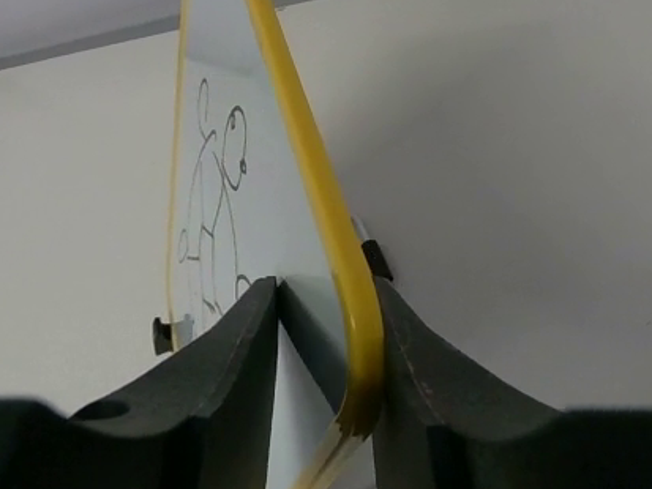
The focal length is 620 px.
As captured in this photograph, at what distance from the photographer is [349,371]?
10.8 centimetres

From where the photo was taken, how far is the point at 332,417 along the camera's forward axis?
119mm

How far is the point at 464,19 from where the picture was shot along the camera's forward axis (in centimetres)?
37.7

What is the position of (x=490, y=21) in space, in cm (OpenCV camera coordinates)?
(9.9, -13.5, 36.5)

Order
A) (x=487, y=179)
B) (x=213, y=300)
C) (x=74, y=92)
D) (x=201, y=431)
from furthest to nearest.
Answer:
(x=74, y=92)
(x=487, y=179)
(x=213, y=300)
(x=201, y=431)

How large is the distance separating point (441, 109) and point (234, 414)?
31.5 cm

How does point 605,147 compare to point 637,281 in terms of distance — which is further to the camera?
point 605,147

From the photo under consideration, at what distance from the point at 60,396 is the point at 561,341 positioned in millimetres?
417

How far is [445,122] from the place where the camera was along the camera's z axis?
1.190ft

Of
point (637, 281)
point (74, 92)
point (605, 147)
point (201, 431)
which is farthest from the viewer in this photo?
point (74, 92)

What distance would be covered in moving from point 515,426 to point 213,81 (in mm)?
172

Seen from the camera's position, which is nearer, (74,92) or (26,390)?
(26,390)

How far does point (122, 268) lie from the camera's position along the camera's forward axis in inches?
20.62

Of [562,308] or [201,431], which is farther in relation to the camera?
[562,308]

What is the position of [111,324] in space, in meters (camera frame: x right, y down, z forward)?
(-0.177, 0.065, 0.509)

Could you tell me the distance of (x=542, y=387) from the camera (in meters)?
0.28

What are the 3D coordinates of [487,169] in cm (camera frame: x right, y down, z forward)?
(8.8, -4.1, 33.7)

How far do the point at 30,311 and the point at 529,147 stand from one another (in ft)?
1.63

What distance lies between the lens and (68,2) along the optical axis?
65.7 centimetres

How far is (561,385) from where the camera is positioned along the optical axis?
0.918 ft

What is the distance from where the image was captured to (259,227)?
16.2 cm

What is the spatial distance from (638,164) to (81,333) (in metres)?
0.45

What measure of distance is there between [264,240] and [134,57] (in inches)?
21.19
